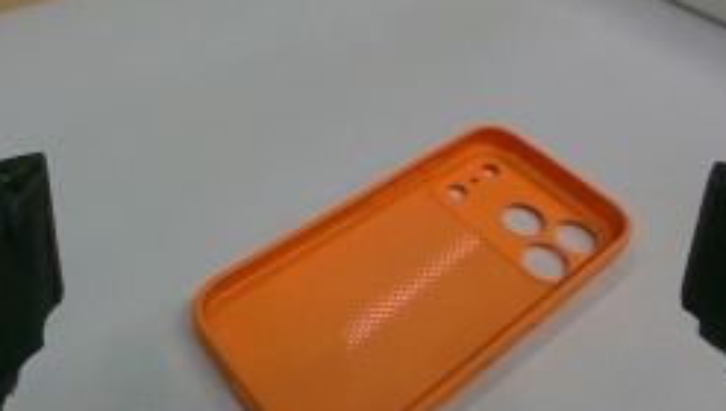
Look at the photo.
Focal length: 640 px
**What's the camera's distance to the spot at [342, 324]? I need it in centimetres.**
21.3 centimetres.

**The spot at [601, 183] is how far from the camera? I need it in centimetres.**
27.8 centimetres.

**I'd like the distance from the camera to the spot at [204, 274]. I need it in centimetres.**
22.1 centimetres.

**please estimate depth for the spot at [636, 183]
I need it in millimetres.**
280 millimetres.

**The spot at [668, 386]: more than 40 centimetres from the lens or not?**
No.

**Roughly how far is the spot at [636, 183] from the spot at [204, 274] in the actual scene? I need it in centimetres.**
18.4 centimetres.

